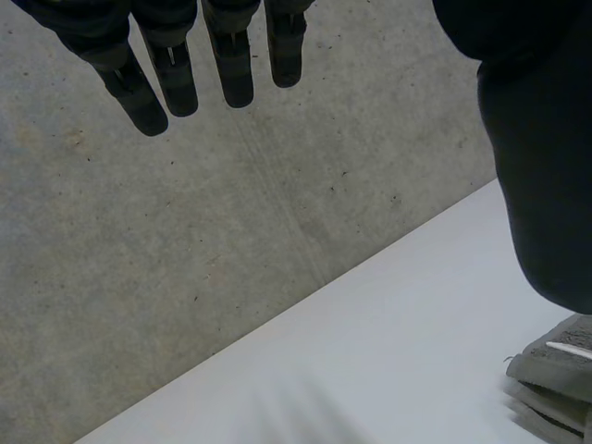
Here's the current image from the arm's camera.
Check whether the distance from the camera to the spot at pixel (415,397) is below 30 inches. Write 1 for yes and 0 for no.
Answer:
1
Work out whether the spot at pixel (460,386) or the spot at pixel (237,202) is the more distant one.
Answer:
spot at pixel (237,202)
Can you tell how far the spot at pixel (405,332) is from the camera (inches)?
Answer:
16.2
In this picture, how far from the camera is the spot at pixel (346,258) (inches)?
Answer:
27.4
